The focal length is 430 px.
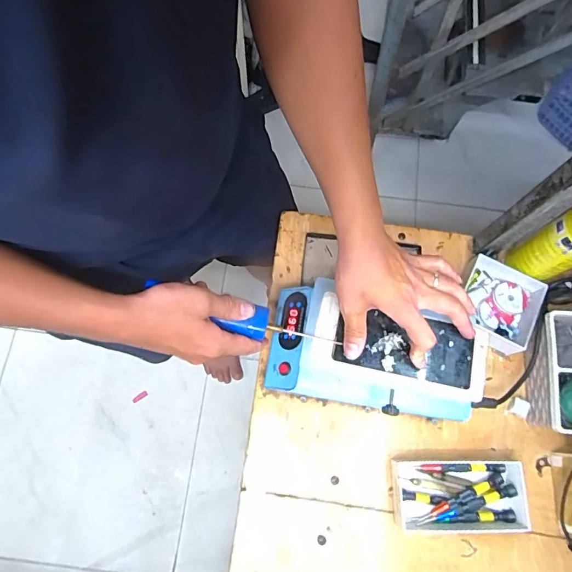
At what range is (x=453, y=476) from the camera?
0.548m

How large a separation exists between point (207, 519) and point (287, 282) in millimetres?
814

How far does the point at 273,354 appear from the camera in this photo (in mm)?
555

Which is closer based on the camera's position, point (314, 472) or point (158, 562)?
point (314, 472)

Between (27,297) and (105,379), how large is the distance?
1.000m

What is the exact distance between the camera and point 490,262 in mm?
601

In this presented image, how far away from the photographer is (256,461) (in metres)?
0.560

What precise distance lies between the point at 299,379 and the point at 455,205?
47.20 inches

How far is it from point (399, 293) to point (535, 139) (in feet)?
4.684

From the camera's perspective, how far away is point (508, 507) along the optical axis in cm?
52.5

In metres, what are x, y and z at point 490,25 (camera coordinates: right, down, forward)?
(0.432, -0.550, 0.911)

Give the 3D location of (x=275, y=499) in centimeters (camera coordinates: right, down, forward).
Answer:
(-1.3, 27.2, 54.9)

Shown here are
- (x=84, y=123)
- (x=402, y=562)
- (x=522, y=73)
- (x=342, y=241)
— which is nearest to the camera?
(x=84, y=123)

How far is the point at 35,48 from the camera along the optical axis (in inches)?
8.06

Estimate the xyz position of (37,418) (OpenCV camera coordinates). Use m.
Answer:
(-0.697, 0.373, 1.210)

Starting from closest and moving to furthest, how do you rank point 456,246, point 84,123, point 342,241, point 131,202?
1. point 84,123
2. point 131,202
3. point 342,241
4. point 456,246

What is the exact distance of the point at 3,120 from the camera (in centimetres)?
22.8

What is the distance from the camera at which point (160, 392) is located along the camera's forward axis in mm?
1237

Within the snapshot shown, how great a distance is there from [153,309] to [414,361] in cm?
27.0

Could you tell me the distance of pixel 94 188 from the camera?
11.62 inches

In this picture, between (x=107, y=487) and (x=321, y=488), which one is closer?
(x=321, y=488)

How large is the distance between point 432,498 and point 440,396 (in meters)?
0.159

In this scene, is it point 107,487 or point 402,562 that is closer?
point 402,562
